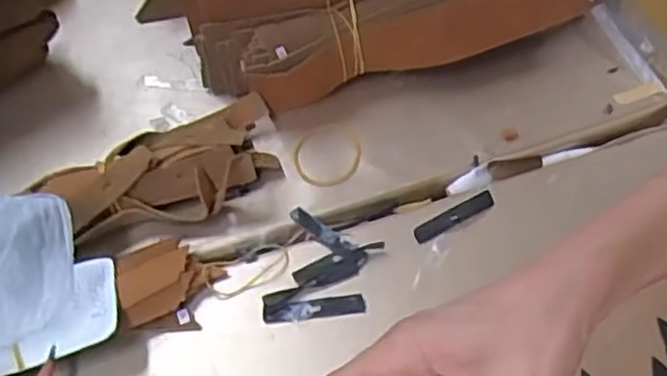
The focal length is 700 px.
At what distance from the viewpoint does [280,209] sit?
0.431 metres

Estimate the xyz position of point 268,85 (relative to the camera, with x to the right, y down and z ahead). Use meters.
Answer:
(-0.038, -0.063, 0.455)

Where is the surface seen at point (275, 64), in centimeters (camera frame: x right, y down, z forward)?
(-3.3, -7.5, 44.6)

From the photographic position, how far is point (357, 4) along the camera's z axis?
0.454m

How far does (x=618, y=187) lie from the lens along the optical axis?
0.404 metres

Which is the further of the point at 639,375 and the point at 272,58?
the point at 272,58

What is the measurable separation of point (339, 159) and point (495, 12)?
147 millimetres

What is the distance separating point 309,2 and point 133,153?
14.3cm

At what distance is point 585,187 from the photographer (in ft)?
1.337

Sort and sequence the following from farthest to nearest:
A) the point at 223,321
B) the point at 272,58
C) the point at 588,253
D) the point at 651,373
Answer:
1. the point at 272,58
2. the point at 223,321
3. the point at 651,373
4. the point at 588,253

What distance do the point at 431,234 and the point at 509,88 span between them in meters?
0.128

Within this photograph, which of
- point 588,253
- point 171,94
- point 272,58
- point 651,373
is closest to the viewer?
point 588,253

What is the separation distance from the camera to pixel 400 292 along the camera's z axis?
0.389 metres

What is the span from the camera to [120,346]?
1.285 feet

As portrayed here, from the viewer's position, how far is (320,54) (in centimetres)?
44.8

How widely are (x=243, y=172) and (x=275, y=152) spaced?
3.2 centimetres

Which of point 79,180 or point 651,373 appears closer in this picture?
point 651,373

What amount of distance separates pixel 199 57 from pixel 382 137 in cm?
13.3

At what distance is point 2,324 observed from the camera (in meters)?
0.360

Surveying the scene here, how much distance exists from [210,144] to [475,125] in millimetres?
163

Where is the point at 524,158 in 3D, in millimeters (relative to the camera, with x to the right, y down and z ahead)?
(122, -19, 435)

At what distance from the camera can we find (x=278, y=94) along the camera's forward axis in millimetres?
461
